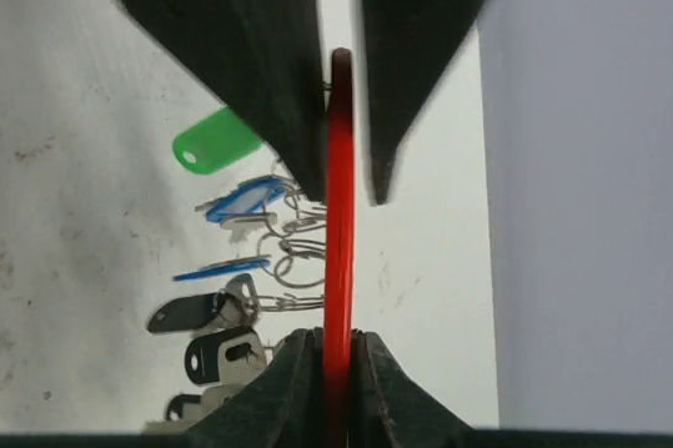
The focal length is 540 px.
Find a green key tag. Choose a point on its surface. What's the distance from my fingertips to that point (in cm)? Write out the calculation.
Where the fingertips would meet: at (332, 334), depth ≈ 14.9 cm
Green key tag: at (216, 142), depth ≈ 30.0 cm
Ahead = object depth − fingertip depth = 30.0 − 14.9 = 15.1 cm
Right of the fingertips ≈ -6.7 cm
Down from the fingertips ≈ -8.7 cm
Straight-line distance = √(ahead² + right² + down²) = √(15.1² + (-6.7)² + (-8.7)²) = 18.7 cm
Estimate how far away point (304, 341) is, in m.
0.127
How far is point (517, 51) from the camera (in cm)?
56.6
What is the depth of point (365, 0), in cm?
8.8
